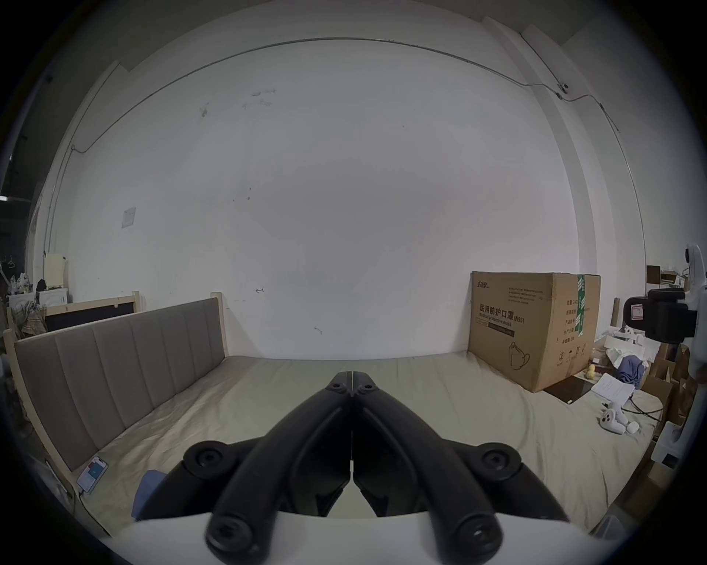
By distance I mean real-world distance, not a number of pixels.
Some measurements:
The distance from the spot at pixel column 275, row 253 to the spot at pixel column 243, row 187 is 48.4 cm.
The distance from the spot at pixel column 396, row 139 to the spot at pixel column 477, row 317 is 120.8 cm.
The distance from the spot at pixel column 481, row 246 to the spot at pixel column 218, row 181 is 174.2 cm.
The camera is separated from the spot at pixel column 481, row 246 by 116.3 cm.
